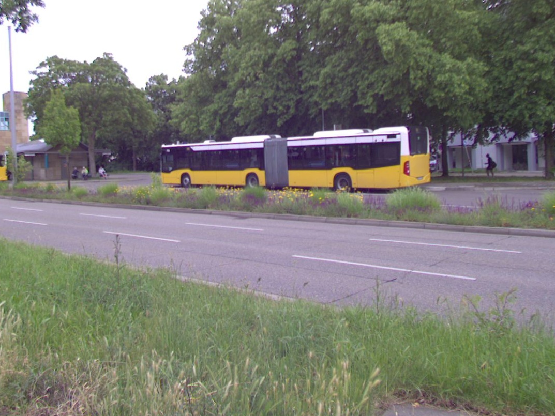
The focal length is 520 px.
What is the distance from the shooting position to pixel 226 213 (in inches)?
728

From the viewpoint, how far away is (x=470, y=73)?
2547 centimetres

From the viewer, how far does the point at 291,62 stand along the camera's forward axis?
33581 millimetres

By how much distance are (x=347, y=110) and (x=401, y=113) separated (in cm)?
320

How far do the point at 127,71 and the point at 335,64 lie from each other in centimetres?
2843

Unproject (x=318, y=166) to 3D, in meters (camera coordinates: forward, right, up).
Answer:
(26.88, 2.05, 2.11)

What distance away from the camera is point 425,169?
82.7 ft

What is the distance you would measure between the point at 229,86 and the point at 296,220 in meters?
21.8

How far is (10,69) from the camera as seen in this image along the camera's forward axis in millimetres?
32007

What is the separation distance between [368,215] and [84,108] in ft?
137

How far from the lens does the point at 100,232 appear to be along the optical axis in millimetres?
12699

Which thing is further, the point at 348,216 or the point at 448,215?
the point at 348,216

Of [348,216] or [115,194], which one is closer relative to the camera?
[348,216]

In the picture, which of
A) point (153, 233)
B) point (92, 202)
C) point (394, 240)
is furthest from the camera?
point (92, 202)

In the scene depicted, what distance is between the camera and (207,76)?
37557 mm

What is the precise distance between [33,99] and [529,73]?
141 ft

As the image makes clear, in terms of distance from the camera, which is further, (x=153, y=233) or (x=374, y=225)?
(x=374, y=225)

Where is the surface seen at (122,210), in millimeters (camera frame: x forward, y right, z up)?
(21897, -6725, -140)

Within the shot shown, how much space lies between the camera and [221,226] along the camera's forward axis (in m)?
14.8

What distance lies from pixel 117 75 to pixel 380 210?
3824 cm

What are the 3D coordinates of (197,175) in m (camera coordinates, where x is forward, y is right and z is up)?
(32.72, -5.18, 2.01)

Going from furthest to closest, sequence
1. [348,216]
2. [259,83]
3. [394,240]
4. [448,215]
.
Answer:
[259,83] → [348,216] → [448,215] → [394,240]

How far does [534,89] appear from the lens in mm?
26619
